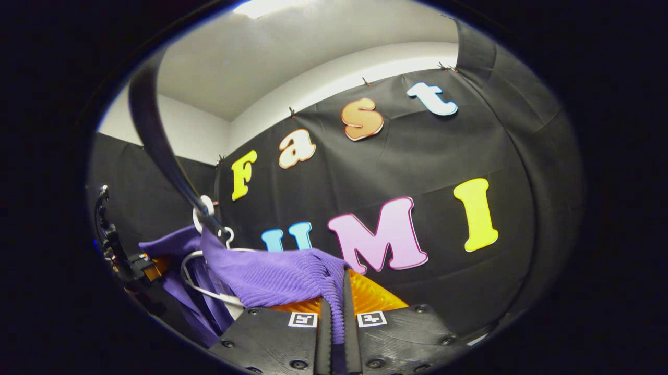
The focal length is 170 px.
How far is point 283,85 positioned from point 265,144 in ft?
4.315

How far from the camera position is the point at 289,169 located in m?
0.801

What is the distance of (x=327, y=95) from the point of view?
87.7cm

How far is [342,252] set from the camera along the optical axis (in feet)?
1.968

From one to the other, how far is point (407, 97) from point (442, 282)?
0.908 meters

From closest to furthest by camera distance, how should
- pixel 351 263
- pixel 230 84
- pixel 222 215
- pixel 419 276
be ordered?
1. pixel 419 276
2. pixel 351 263
3. pixel 222 215
4. pixel 230 84

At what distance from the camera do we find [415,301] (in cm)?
43.0

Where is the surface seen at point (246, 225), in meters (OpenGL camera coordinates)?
(-0.516, -0.224, -0.847)

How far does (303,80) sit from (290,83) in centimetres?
19.7

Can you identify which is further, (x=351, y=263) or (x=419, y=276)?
(x=351, y=263)

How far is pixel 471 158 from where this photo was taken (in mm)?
465

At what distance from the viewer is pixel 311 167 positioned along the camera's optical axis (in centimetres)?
74.8

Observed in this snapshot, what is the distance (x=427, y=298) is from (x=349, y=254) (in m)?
0.369

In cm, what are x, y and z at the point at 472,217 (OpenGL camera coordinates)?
(47.0, -10.1, -42.5)

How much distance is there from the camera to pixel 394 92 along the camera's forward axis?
0.673m

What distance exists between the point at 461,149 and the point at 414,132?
0.211 meters

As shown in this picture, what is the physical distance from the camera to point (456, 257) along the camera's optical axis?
1.367 ft

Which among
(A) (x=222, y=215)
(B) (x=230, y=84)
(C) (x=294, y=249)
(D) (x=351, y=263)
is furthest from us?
(B) (x=230, y=84)

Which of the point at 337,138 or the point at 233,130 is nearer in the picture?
the point at 337,138

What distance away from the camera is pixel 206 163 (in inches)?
43.24

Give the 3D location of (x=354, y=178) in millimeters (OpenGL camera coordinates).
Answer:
(72, 59, -647)

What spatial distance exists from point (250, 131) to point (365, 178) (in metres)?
1.481

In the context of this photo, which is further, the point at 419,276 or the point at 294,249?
the point at 294,249
